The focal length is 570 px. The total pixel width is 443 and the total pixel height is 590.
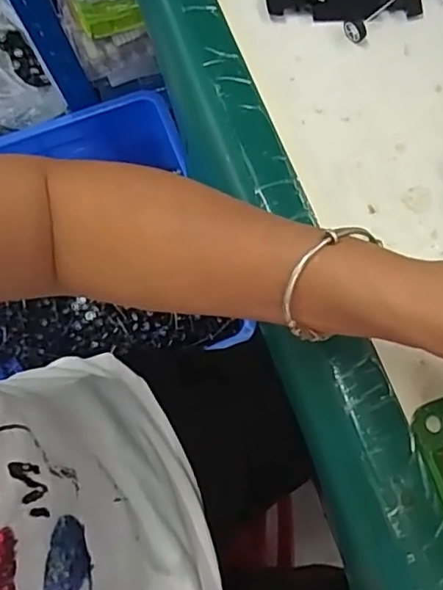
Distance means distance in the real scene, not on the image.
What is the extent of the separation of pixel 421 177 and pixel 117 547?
1.002ft

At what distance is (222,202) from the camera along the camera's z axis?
0.29m

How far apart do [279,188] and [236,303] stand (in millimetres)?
128

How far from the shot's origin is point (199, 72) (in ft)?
1.42

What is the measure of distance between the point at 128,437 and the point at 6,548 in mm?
209

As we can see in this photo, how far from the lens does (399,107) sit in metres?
0.40

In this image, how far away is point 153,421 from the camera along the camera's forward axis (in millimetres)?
481

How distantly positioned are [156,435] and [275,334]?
124mm

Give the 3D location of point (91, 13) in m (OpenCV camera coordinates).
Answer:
(-0.196, -0.436, 0.852)

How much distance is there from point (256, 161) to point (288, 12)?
0.465 ft

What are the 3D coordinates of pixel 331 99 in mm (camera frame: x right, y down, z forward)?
(85, -150, 409)

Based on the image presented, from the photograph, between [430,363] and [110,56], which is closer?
[430,363]

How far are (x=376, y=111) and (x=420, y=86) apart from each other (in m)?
0.04

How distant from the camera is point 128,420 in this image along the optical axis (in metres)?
0.46

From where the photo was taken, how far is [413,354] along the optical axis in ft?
1.13

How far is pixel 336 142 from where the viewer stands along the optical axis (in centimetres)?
40.0

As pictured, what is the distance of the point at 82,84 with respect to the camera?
37.77 inches

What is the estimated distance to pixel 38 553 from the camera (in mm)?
250

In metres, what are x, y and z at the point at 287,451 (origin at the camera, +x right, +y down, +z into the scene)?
(0.069, 0.152, 0.580)
